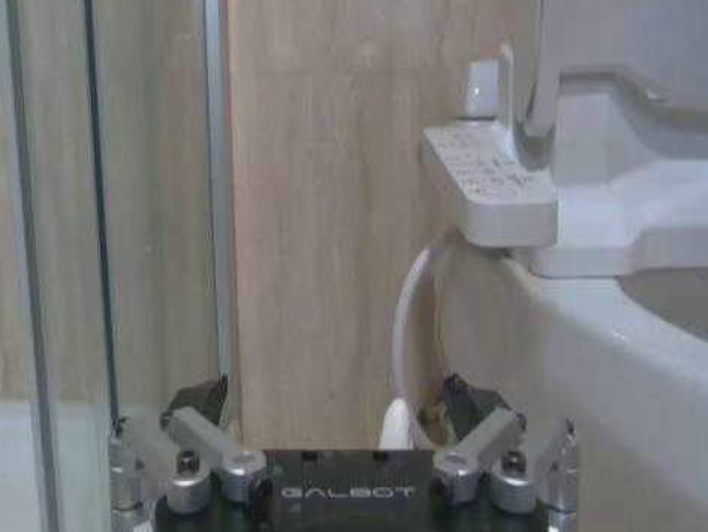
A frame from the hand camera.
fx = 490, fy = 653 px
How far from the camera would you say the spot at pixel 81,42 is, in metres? About 0.462 metres
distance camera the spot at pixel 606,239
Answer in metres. About 0.480 metres
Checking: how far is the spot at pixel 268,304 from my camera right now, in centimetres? About 79.9 centimetres
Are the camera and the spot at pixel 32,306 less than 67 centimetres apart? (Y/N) Y
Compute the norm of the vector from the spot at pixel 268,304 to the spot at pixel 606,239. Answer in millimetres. About 504 millimetres
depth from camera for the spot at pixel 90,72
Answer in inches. About 19.1 inches
